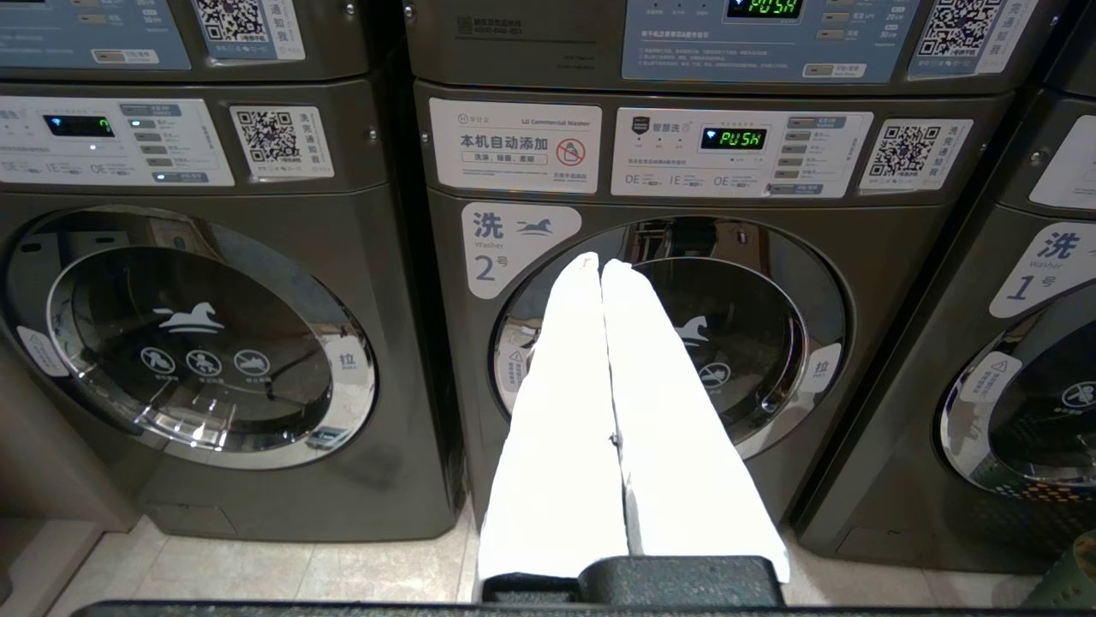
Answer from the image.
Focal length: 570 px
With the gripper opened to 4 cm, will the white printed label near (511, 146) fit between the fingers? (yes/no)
No.
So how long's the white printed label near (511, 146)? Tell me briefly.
Measured along its longest side, the white printed label near (511, 146) is about 18.9 cm.
